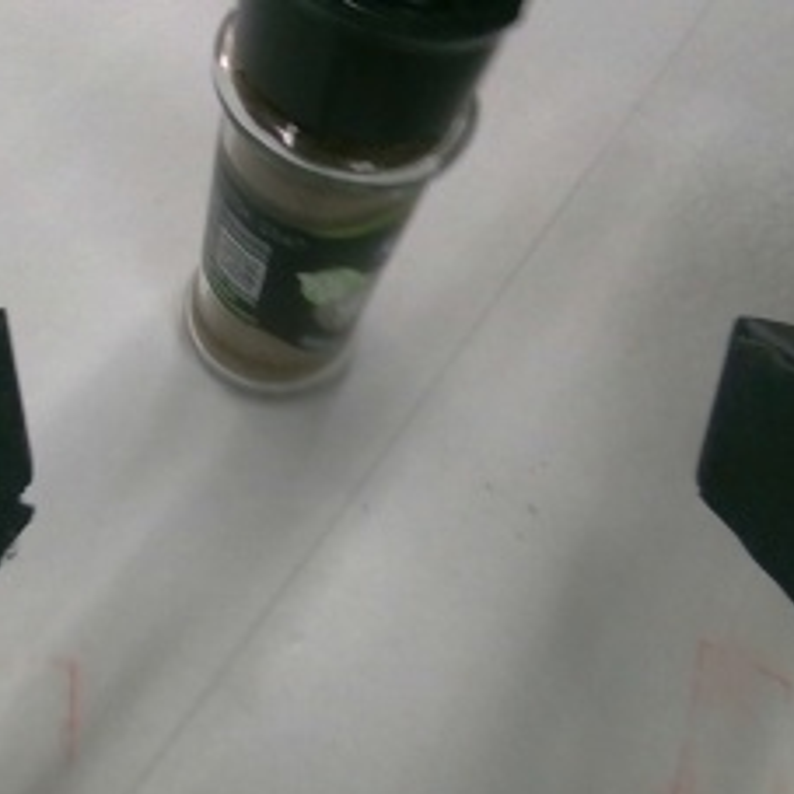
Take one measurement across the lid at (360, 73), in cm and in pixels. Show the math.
Real size ≈ 3.4 cm
Edges: (243, 73), (480, 73)
Apparent size = 480 − 243 = 237 px
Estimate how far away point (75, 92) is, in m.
0.203
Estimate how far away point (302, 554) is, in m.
0.164
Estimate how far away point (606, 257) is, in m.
0.220
